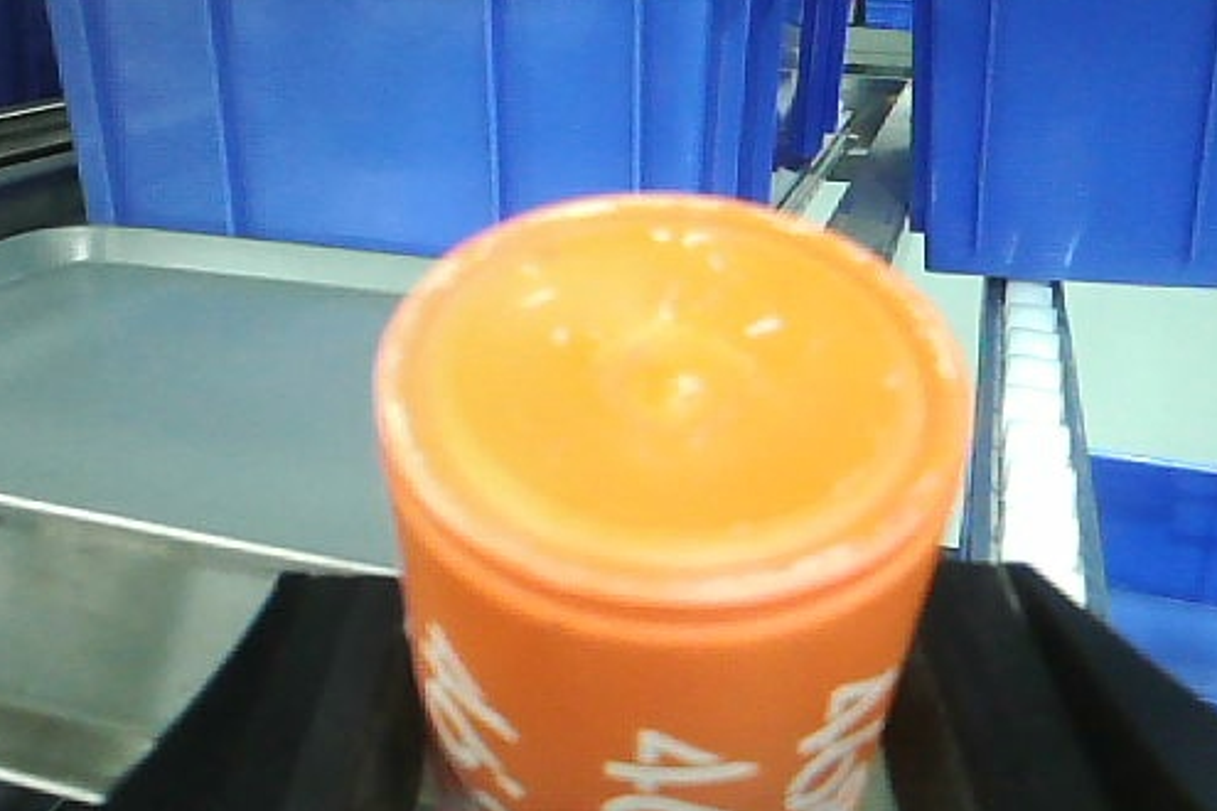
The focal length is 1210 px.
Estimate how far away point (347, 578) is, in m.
0.111
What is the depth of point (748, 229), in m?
0.106
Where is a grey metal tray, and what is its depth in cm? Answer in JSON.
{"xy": [102, 362], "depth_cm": 47.1}
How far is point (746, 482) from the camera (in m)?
0.084
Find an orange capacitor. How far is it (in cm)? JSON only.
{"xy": [677, 409], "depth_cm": 8.9}
